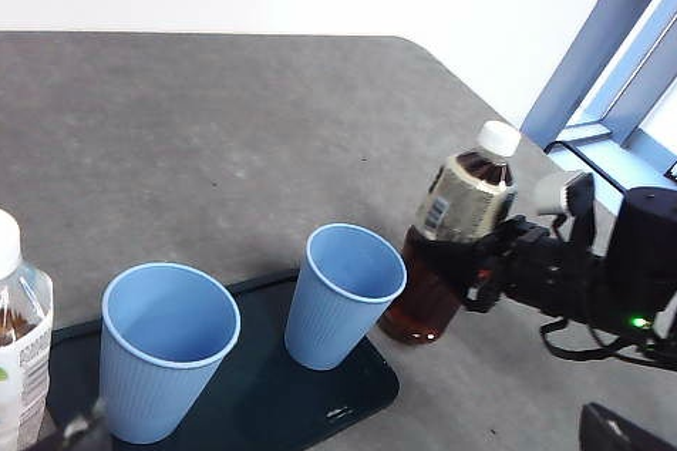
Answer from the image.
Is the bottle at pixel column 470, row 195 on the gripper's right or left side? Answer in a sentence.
From the hand's current position, the bottle at pixel column 470, row 195 is to the right.

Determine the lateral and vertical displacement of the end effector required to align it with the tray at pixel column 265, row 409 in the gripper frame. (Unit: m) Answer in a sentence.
The alignment correction needed for the tray at pixel column 265, row 409 in the gripper's frame is 0.06 m to the left and 0.20 m down.

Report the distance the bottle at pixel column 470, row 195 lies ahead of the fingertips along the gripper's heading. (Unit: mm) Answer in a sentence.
Looking down the gripper's axis, the fingertips are behind the bottle at pixel column 470, row 195 by 381 mm.

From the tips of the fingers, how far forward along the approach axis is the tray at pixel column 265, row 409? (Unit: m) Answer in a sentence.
The tray at pixel column 265, row 409 lies ahead of the gripper tips, along the gripper axis, by 0.33 m.

